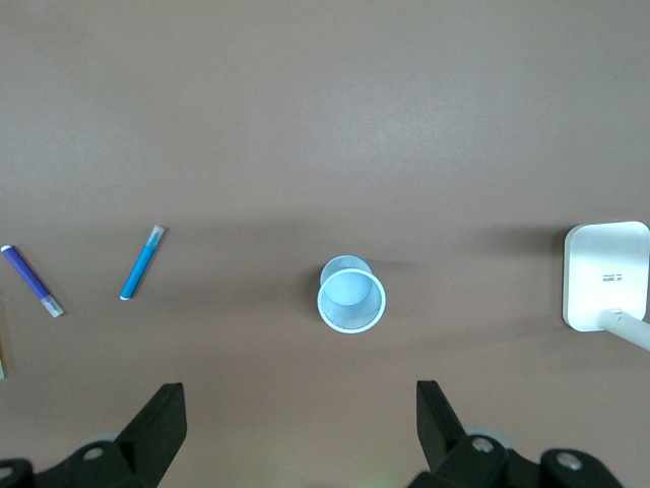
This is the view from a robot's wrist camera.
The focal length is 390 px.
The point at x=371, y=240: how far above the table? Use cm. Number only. 0.0
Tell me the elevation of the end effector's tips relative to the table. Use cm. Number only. 44.4
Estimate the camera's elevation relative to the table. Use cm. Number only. 59.3
